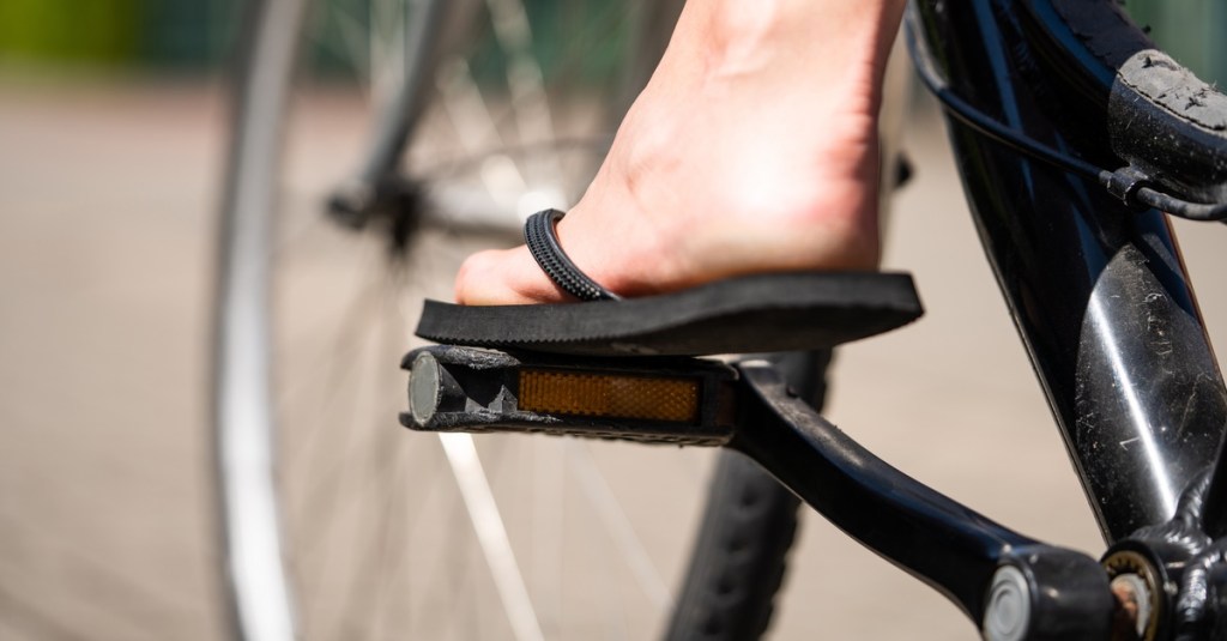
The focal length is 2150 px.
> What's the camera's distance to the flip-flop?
636 mm
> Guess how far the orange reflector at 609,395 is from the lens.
706 mm
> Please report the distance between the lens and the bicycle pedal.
706 mm
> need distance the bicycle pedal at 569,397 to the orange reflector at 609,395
13 mm
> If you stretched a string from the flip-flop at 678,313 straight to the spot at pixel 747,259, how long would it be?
27 mm
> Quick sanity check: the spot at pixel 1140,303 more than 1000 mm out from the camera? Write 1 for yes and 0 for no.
0
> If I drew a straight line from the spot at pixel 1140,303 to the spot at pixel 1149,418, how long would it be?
40 mm
